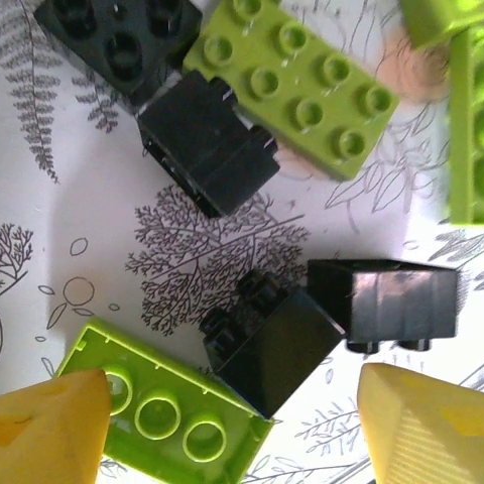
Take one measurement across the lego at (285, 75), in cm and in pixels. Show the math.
Physical size ≈ 6.3 cm
Edges: (209, 20), (376, 142)
Apparent size = √((376 - 209)² + (142 - 20)²) = 207 px
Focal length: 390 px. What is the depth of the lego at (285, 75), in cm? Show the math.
Depth = focal length × physical size / apparent size = 390 × 6.3 / 207 = 11.9 cm
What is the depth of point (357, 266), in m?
0.110
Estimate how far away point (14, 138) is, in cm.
11.6
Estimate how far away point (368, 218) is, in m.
0.135
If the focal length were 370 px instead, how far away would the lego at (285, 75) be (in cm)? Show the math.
Depth = focal length × physical size / apparent size = 370 × 6.3 / 207 = 11.3 cm
